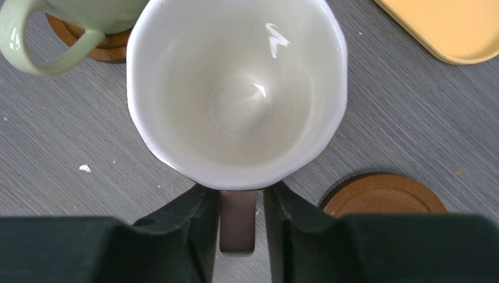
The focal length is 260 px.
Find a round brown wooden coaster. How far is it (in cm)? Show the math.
Position in the image: (378, 193)
Edge pixels: (328, 196), (431, 192)
Size in pixels = √((431 - 328)² + (196 - 192)²) = 103 px
Physical size ≈ 8.0 cm
Depth = focal length × physical size / size in pixels = 260 × 8.0 / 103 = 20.2 cm
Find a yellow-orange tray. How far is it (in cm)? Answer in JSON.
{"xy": [452, 26], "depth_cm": 19.8}
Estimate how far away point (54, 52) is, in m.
0.217
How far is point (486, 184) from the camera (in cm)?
20.7
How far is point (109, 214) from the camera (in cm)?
22.3
